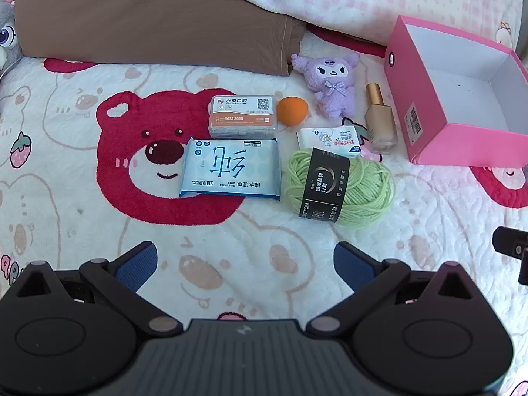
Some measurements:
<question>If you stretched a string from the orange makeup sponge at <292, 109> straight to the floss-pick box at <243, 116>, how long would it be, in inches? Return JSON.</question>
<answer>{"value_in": 2.6}</answer>
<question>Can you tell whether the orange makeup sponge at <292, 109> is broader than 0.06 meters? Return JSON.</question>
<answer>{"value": false}</answer>
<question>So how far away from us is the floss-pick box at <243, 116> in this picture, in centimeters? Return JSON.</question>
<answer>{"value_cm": 35.5}</answer>
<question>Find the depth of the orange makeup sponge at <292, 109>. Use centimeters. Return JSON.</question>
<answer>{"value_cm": 35.6}</answer>
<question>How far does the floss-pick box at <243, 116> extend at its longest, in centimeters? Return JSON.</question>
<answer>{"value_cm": 8.8}</answer>
